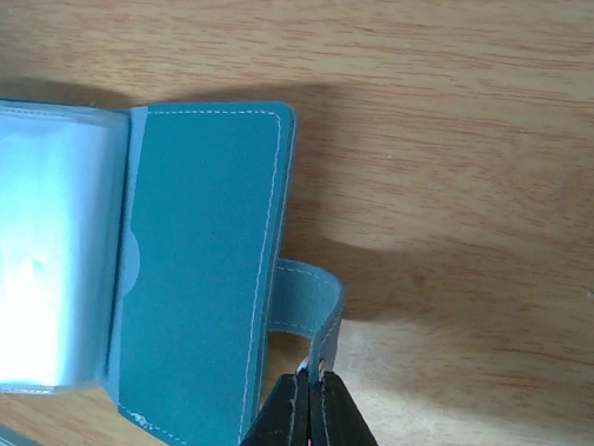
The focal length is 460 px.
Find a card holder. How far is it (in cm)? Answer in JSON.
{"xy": [142, 285], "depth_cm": 15.0}
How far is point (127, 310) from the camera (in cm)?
15.5
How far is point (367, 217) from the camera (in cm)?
13.9
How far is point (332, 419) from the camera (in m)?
0.071
